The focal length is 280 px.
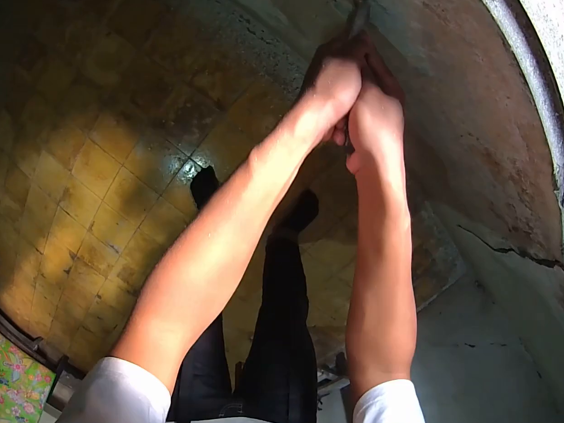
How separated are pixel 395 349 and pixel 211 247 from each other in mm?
227

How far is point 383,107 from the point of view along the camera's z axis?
0.225 metres

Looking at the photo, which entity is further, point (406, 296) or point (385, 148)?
point (406, 296)

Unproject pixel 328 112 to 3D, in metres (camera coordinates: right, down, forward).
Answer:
(0.042, -0.087, 0.235)

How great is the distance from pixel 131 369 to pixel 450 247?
4.818 ft

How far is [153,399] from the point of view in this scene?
16.7cm

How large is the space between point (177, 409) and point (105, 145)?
0.940m

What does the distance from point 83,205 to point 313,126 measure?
45.94 inches

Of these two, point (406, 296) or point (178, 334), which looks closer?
point (178, 334)

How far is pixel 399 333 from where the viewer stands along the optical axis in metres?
0.264

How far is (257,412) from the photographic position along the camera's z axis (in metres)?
0.415

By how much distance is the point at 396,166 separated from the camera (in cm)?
23.6

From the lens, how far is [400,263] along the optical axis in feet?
0.839

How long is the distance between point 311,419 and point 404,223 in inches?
18.91

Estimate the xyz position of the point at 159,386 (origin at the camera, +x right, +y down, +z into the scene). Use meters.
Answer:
(-0.097, 0.143, 0.179)

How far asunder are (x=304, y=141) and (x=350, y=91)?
0.064 meters

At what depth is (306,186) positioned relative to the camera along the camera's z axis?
1.112 meters

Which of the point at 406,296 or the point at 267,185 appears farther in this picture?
the point at 406,296

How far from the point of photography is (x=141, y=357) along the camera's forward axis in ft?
0.643

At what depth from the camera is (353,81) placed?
229mm

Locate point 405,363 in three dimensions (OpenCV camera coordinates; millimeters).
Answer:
(147, 174, 267)
